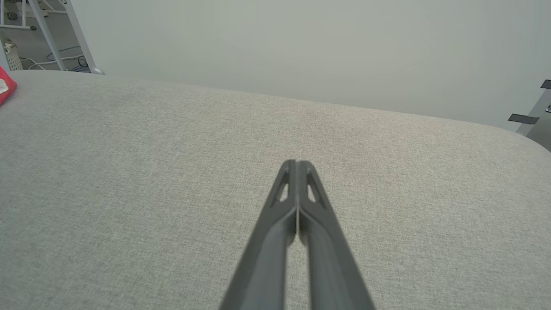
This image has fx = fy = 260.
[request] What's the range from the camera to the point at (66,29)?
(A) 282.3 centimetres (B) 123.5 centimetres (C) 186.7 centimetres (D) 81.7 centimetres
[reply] (C) 186.7 centimetres
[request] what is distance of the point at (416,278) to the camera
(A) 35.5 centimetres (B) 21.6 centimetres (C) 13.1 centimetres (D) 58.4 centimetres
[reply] (B) 21.6 centimetres
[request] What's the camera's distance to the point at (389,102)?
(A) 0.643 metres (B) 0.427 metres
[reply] (A) 0.643 metres
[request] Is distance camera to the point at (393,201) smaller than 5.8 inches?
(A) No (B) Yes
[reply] (A) No
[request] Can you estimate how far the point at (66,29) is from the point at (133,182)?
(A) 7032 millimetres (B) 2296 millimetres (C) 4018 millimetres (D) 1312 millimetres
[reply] (B) 2296 millimetres
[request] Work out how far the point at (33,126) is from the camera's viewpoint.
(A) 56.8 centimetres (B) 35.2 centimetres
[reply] (B) 35.2 centimetres
